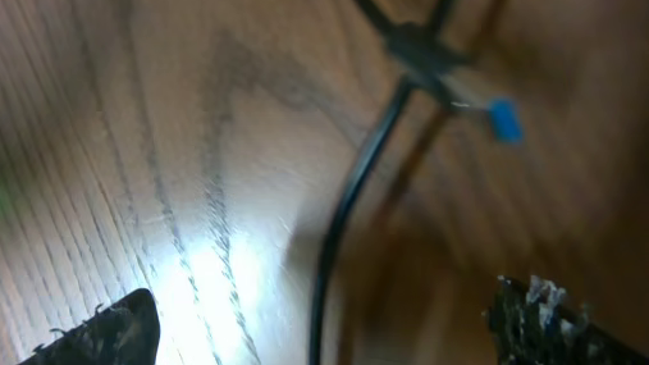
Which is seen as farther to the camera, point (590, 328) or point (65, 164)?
point (65, 164)

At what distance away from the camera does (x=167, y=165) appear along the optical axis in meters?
0.146

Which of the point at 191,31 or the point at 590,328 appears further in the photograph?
the point at 191,31

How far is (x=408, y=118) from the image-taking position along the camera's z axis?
0.131 m

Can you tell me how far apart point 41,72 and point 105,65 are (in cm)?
2.9

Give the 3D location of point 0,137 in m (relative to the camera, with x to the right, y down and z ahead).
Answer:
(-0.128, -0.018, 0.159)

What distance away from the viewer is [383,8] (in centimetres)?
13.2

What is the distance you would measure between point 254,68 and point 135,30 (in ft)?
0.162

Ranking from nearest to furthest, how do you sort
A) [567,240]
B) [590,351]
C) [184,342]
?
[590,351] → [567,240] → [184,342]

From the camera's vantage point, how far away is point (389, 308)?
13.1cm

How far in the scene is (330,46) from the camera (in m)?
0.135

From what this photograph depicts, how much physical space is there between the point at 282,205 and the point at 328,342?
1.84 inches

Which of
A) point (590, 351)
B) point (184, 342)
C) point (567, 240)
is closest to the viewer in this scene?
point (590, 351)

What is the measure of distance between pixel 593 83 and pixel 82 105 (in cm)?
17.2

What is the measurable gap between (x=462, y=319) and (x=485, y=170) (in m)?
0.046

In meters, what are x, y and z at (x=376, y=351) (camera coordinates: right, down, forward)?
(0.017, 0.053, 0.132)

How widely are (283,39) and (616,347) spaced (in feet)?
0.392

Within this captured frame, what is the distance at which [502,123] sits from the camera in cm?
12.6

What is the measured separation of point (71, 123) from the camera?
15.4cm

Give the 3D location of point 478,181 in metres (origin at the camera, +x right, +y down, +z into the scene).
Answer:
(0.046, 0.000, 0.127)

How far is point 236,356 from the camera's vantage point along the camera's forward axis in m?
0.141

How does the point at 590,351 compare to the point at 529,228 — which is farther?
the point at 529,228

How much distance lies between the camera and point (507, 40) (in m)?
0.126
